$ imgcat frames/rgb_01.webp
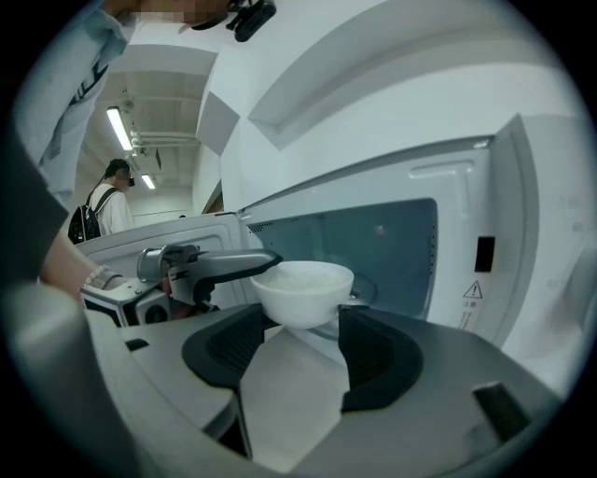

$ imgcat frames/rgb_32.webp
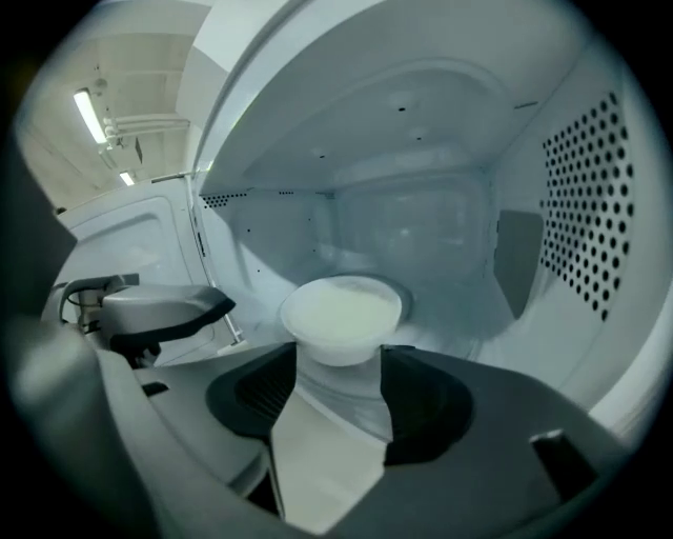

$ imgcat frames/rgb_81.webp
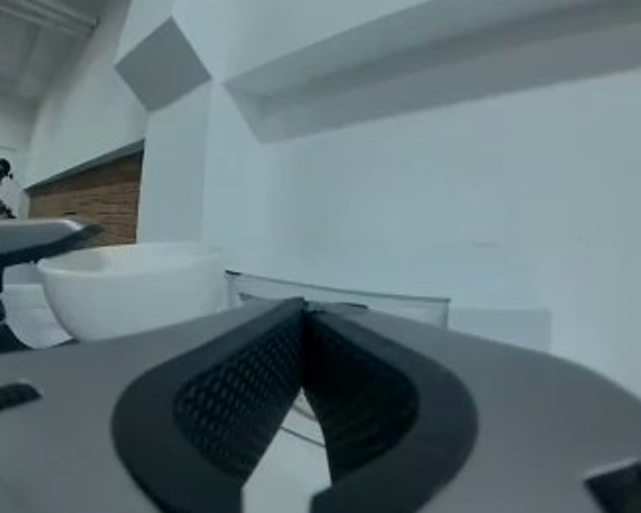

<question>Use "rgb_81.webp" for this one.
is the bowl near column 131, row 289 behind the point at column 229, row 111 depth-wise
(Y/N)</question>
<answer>N.</answer>
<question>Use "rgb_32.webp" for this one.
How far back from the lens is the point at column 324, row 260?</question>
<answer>About 336 mm.</answer>
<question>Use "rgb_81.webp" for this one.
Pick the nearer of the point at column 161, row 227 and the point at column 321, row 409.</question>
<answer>The point at column 321, row 409.</answer>
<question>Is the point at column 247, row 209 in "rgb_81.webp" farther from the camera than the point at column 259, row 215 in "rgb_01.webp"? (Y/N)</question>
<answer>Y.</answer>
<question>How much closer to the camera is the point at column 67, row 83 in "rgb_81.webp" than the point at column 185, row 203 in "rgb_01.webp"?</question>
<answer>1832 mm.</answer>
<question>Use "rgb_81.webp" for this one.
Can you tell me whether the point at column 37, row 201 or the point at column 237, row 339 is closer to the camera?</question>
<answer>The point at column 237, row 339.</answer>
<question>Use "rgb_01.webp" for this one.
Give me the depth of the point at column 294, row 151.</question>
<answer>About 538 mm.</answer>
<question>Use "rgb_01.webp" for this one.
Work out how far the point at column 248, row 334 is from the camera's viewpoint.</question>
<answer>About 75 mm.</answer>
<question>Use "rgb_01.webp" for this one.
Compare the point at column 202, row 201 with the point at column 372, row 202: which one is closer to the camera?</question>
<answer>The point at column 372, row 202.</answer>
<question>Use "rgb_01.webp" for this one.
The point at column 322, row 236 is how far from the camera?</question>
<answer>About 433 mm.</answer>
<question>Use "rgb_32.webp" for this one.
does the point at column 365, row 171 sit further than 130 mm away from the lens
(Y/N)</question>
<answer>Y.</answer>
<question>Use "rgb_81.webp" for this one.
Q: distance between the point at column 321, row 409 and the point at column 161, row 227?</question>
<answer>About 858 mm.</answer>
